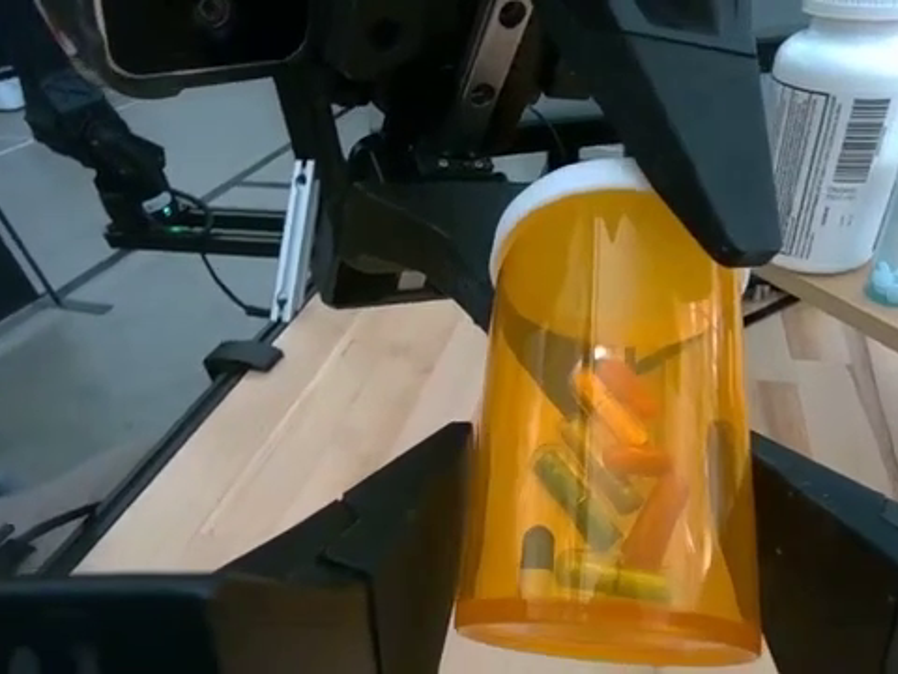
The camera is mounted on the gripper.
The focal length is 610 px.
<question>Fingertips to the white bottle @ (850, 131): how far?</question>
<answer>Close to 21.2 centimetres.</answer>
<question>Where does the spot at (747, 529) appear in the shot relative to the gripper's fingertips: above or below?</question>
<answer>The spot at (747, 529) appears below the gripper's fingertips in the shot.</answer>
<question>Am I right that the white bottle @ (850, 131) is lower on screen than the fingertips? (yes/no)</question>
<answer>No.</answer>
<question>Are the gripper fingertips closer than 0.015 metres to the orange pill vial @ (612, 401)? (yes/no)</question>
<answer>no</answer>
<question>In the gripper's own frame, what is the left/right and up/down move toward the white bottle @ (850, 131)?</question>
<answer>Move the gripper 11.8 centimetres right and 4.7 centimetres up.</answer>
